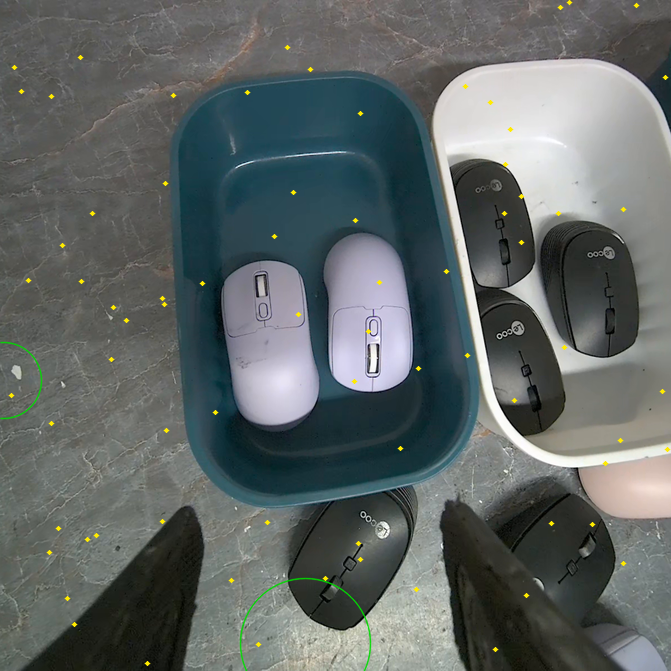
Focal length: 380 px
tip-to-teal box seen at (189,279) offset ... 8.1 centimetres to the left / 0.7 centimetres up / 15.0 centimetres forward.
